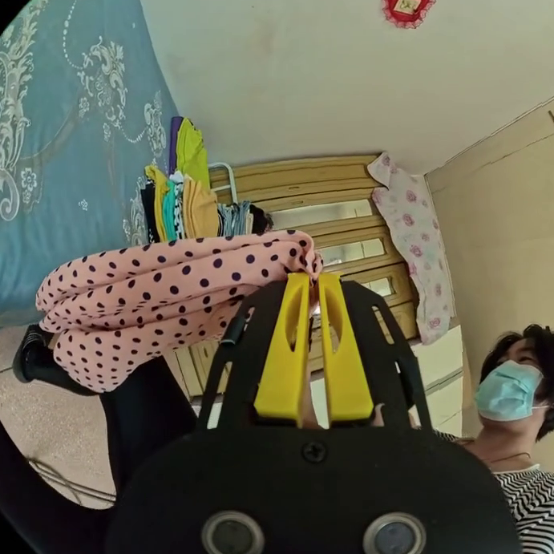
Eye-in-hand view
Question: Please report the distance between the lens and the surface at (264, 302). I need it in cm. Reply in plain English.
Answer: I'd estimate 10 cm.

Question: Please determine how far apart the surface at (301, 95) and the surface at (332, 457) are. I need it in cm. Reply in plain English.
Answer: Just about 130 cm.

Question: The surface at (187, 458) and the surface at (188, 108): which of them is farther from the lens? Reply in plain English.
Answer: The surface at (188, 108) sits farther back.

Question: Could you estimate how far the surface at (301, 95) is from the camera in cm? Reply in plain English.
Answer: Its depth is about 92 cm.

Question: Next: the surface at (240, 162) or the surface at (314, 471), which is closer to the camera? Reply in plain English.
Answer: Going with the surface at (314, 471).

